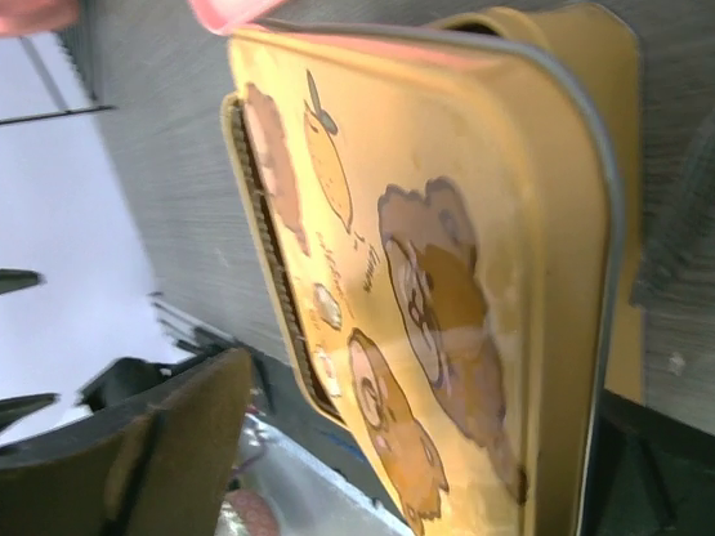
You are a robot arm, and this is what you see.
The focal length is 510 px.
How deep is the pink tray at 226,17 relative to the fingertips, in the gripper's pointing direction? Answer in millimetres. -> 255 mm.
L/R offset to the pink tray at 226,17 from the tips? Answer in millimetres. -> 104 mm to the left.
